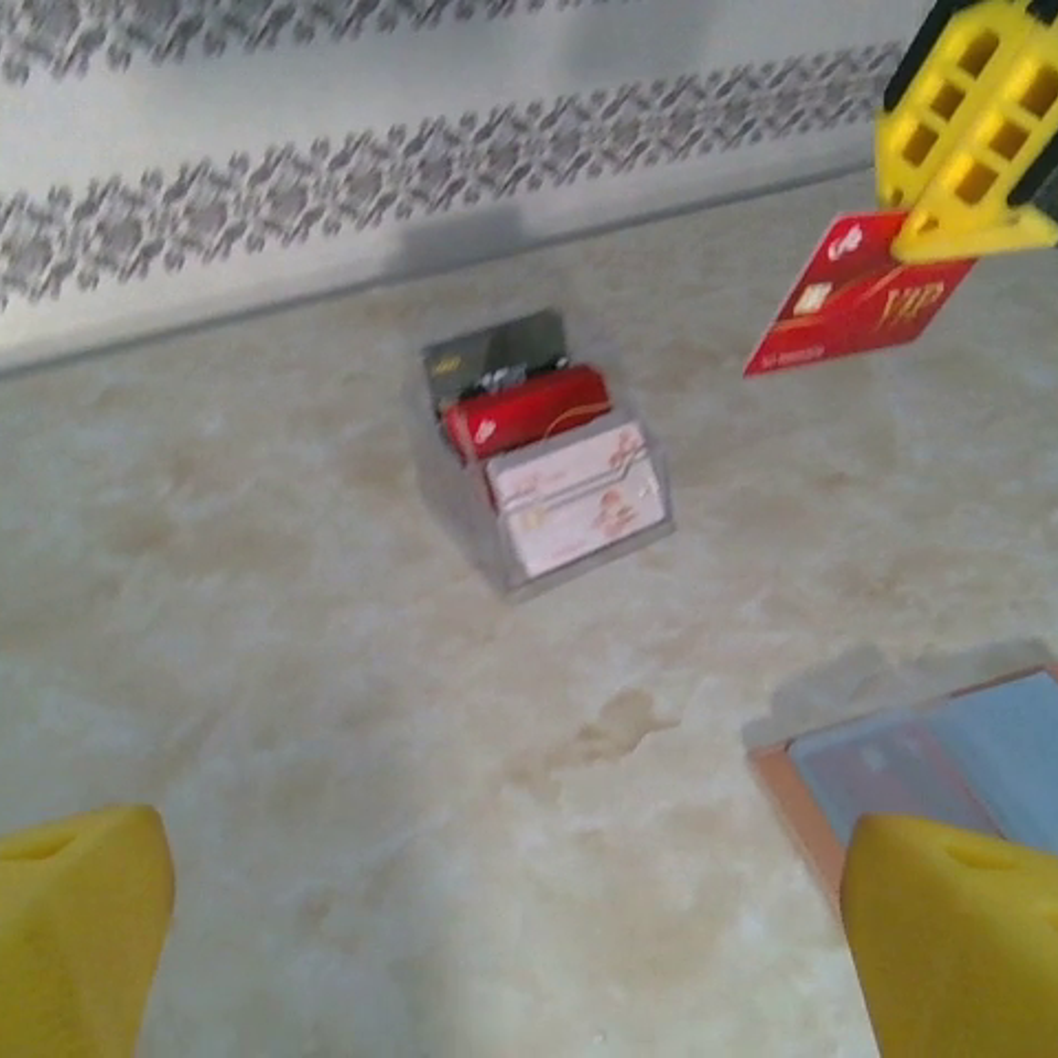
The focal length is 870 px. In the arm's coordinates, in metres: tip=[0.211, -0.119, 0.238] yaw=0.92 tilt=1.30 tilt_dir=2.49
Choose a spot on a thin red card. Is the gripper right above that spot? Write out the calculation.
Thin red card: at (860, 298)
Going straight down, the gripper lands: below the picture
Gap right in the picture ≈ 0.103 m
Gap up in the picture ≈ 0.184 m
Picture right, in the arm's axes = (cos(yaw), sin(yaw)) = (cos(0.92), sin(0.92)) = (0.606, 0.796)
Picture up, in the arm's axes = (-sin(yaw), cos(yaw)) = (-0.796, 0.606)
Move = gap right × picture right + gap up × picture up = 0.103 × (0.606, 0.796) + 0.184 × (-0.796, 0.606) = (-0.084, 0.193) m
Target = tip + move = (0.211, -0.119) + (-0.084, 0.193) = (0.127, 0.074) m
Distance to move = √((-0.084)² + 0.193²) = 0.210 m
Lined up (within 0.02 m)? 0.210 ≥ 0.02, so no
